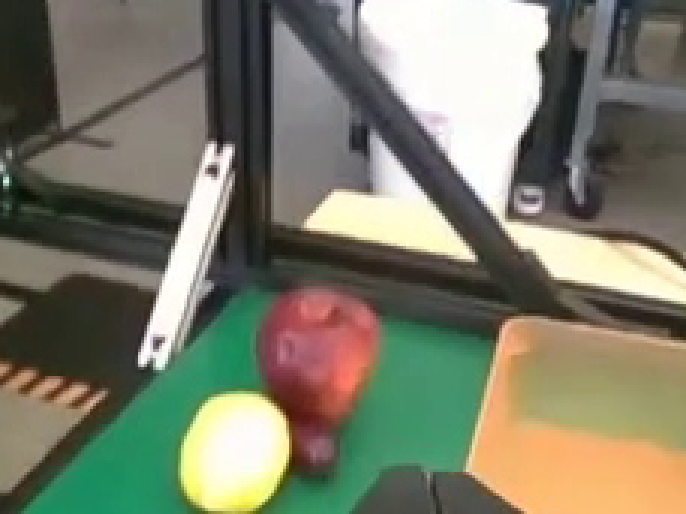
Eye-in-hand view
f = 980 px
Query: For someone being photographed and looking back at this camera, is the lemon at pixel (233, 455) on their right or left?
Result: right
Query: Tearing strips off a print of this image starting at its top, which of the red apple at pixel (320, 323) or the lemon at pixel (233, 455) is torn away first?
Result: the red apple
